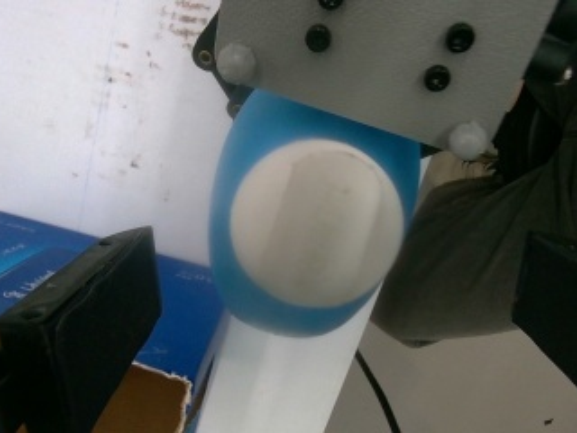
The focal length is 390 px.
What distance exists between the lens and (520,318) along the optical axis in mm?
92

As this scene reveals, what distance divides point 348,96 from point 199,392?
0.255m

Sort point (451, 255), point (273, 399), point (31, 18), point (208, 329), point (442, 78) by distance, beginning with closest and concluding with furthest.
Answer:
point (442, 78), point (208, 329), point (31, 18), point (273, 399), point (451, 255)

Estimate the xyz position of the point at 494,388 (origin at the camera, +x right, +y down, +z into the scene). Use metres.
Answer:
(0.602, 0.502, 1.121)

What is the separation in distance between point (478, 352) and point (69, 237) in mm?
1108

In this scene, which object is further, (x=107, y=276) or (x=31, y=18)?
(x=31, y=18)

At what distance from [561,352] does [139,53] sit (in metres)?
0.366

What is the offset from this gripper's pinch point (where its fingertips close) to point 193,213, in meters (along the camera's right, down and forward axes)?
(-0.102, -0.010, 0.261)

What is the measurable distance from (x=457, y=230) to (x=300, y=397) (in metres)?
0.269

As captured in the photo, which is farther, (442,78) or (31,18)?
(31,18)

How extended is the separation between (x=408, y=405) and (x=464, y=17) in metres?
1.279

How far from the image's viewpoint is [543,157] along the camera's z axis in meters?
0.537

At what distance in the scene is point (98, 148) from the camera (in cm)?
36.4

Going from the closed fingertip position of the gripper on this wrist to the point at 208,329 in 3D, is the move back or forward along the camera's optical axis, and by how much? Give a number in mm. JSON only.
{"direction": "forward", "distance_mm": 173}

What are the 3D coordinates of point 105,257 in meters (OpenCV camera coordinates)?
(-0.038, 0.008, 0.082)

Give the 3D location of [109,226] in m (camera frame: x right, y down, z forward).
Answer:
(-0.173, 0.010, 0.381)

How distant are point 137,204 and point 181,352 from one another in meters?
0.174

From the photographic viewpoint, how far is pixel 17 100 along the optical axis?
14.06 inches

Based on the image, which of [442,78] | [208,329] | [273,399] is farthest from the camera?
[273,399]

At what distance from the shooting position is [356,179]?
0.241ft

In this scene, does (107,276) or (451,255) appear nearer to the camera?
(107,276)

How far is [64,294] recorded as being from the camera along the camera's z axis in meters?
0.068

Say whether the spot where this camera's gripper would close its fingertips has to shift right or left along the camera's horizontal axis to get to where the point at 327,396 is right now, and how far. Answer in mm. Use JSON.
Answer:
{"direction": "right", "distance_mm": 30}

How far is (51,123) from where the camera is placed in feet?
1.183

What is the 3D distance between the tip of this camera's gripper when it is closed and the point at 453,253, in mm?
399

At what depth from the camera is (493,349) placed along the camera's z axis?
3.583 feet

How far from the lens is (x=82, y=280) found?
0.073 m
